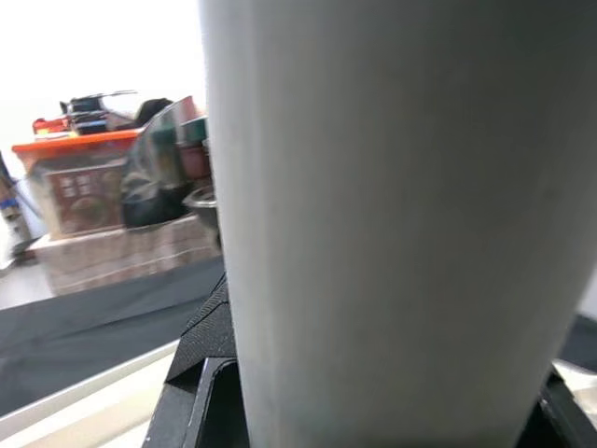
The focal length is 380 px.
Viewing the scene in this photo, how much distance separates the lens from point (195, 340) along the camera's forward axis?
0.077 meters

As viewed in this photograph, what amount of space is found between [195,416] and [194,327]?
2.0 centimetres

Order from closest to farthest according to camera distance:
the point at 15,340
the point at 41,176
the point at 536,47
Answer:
the point at 536,47 < the point at 15,340 < the point at 41,176

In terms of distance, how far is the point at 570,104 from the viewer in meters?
0.046

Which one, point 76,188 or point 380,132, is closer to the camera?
point 380,132

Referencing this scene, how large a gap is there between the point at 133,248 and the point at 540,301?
3.957 ft

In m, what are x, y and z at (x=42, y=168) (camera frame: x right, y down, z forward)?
(-0.724, -0.147, 1.047)

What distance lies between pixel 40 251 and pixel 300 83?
4.068ft

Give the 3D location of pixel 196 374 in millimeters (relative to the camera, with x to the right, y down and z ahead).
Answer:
(-20, 29, 71)

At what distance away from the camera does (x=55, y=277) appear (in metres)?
1.072

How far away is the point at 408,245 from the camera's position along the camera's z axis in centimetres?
5.0

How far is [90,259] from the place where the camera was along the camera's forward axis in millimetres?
1096

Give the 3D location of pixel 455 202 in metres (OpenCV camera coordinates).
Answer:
(0.020, -0.002, 0.048)

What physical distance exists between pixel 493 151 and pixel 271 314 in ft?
0.126

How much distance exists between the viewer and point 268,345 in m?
0.061

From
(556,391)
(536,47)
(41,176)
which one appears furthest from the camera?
(41,176)

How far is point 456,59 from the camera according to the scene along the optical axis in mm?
45

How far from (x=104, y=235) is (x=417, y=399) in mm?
1197

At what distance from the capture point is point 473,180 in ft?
0.156

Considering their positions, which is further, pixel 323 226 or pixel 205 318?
pixel 205 318

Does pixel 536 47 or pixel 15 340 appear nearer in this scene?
pixel 536 47

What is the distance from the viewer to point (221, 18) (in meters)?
0.049

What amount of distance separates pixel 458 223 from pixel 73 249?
1230 mm
